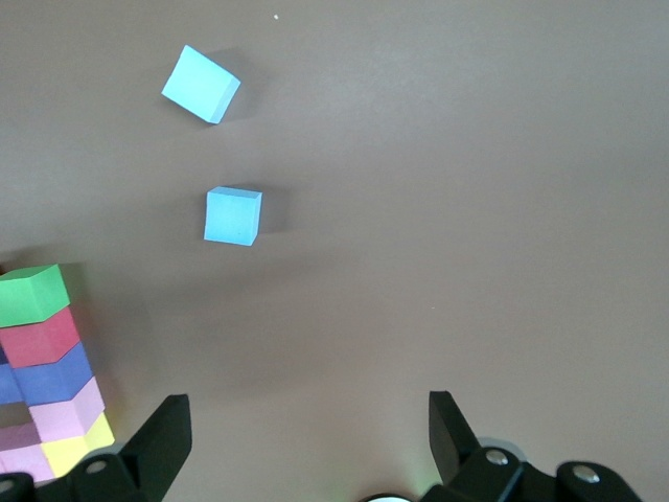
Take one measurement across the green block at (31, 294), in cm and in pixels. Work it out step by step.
Physical span ≈ 7.5 cm
Endpoints: (28, 267), (36, 322)
Span in the image = √((36 − 28)² + (322 − 267)²) = 56 px
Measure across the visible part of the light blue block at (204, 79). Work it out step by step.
Physical span ≈ 6.0 cm
Endpoints: (187, 109), (214, 63)
Span in the image = √((214 − 187)² + (109 − 63)²) = 53 px
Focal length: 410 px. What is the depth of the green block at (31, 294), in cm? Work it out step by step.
Depth = focal length × physical span ÷ span in the image = 410 × 7.5 ÷ 56 = 54.9 cm
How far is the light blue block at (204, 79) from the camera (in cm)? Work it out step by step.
Depth = focal length × physical span ÷ span in the image = 410 × 6.0 ÷ 53 = 46.4 cm
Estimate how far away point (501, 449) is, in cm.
10.6
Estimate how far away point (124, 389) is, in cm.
62.5
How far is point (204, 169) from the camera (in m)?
0.540
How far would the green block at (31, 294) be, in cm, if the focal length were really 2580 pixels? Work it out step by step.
Depth = focal length × physical span ÷ span in the image = 2580 × 7.5 ÷ 56 = 345.5 cm
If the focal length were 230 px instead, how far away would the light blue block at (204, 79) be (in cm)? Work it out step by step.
Depth = focal length × physical span ÷ span in the image = 230 × 6.0 ÷ 53 = 26.0 cm
